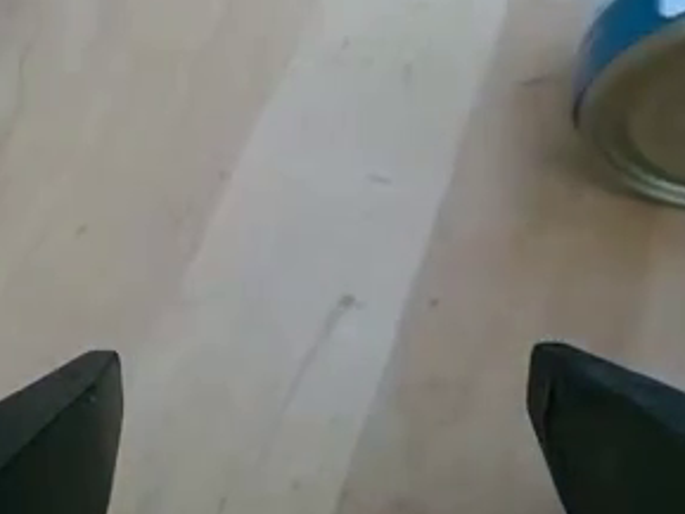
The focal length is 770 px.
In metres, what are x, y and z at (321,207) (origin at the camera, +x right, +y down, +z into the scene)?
(-0.005, -0.011, 0.173)

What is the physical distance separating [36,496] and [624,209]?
0.148 m

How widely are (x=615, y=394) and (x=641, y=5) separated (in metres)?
0.078

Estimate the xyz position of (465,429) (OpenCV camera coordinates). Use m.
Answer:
(0.024, 0.035, 0.159)

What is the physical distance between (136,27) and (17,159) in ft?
0.148

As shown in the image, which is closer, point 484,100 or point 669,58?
point 669,58

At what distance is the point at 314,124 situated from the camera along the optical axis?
0.593ft

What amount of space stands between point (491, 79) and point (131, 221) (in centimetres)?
9.4

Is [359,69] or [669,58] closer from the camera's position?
[669,58]

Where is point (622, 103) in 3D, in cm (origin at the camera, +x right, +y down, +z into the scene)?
(5.1, -2.9, 14.8)

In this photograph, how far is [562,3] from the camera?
0.204 meters

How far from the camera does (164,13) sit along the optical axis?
187 mm

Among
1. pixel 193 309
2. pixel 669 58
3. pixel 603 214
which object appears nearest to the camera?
pixel 669 58

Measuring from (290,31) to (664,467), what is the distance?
14.1 centimetres

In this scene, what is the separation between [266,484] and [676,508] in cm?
8.7

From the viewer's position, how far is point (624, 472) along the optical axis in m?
0.088

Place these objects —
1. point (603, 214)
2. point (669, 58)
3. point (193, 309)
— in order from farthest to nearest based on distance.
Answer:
point (603, 214) → point (193, 309) → point (669, 58)

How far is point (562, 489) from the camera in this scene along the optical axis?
102 millimetres

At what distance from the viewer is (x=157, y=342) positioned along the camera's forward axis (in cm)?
15.6

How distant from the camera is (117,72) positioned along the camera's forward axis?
0.588ft

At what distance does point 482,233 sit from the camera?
0.176m

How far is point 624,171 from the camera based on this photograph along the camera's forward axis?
172mm

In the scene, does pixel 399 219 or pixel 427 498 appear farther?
pixel 399 219
